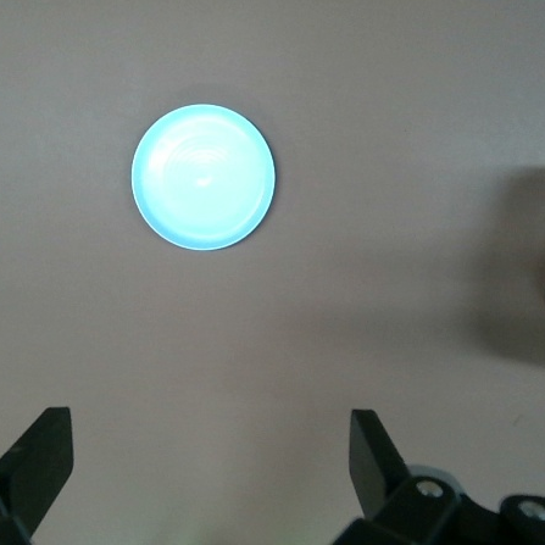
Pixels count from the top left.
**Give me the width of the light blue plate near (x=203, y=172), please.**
7.3in

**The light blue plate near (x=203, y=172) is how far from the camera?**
24.2in

